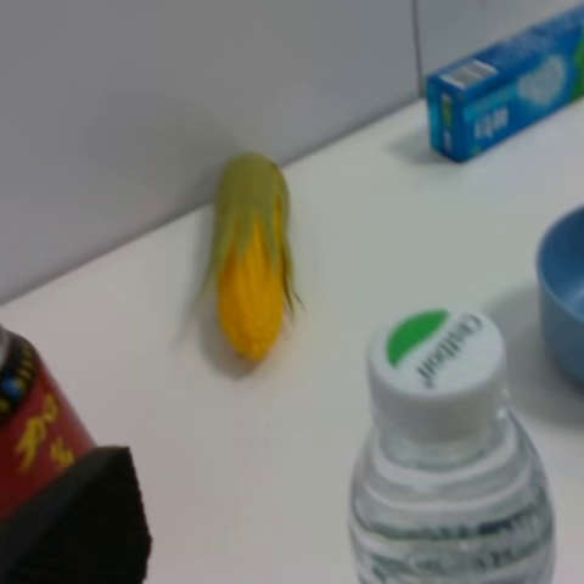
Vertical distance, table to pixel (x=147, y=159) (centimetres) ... 4.9
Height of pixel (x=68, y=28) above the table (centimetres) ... 14.2
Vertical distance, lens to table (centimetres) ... 28.3
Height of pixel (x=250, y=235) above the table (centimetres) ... 4.3
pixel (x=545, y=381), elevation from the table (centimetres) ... 0.0
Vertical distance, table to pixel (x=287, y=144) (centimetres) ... 1.6
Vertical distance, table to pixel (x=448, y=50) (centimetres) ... 3.3
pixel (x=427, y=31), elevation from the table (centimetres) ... 5.5
